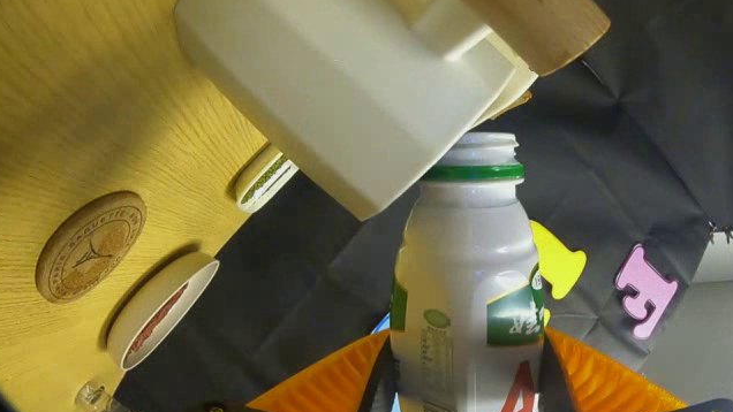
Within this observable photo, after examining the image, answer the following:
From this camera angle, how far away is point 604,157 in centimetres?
110.4

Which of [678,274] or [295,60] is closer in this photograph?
[295,60]

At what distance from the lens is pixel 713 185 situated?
44.94 inches

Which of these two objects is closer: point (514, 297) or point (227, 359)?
point (514, 297)

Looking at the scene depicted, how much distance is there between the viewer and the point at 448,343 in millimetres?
109

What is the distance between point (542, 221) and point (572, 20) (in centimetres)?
103.1

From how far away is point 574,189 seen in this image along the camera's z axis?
1.038 meters

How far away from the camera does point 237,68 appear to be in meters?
0.109

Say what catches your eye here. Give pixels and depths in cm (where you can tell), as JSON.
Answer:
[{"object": "yellow wood-grain table", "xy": [72, 44]}, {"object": "cup", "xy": [335, 61], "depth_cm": 10.1}, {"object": "bottle", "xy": [469, 320], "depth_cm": 10.5}]

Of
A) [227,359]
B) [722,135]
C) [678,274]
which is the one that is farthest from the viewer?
[678,274]

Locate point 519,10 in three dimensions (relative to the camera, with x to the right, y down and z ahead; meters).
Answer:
(0.030, -0.049, 0.067)

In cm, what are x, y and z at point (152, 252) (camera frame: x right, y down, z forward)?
(-20.1, 5.0, 30.6)

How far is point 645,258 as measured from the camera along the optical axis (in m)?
1.114

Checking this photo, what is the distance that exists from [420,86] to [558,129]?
3.720 feet

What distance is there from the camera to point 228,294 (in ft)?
2.498

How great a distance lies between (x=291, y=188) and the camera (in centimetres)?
81.1

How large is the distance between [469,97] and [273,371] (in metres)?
0.847

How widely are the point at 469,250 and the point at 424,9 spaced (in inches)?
3.24
